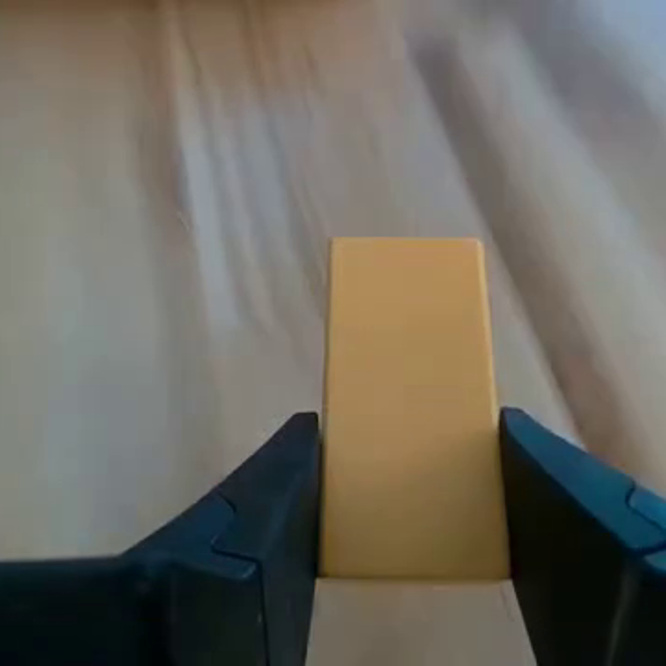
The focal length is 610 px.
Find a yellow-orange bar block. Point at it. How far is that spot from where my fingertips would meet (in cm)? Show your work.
Where the fingertips would meet: pixel (415, 437), depth ~ 10.9 cm
Yellow-orange bar block: pixel (407, 370), depth ~ 10.9 cm
Forward = object depth - fingertip depth = 10.9 - 10.9 = 0.0 cm
Right of the fingertips ~ -0.1 cm
Down from the fingertips ~ -1.2 cm
Total distance = sqrt(forward**2 + right**2 + down**2) = sqrt(0.0**2 + (-0.1)**2 + (-1.2)**2) = 1.2 cm
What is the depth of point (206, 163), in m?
0.199
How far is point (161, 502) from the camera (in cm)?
14.4
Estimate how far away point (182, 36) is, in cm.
23.1
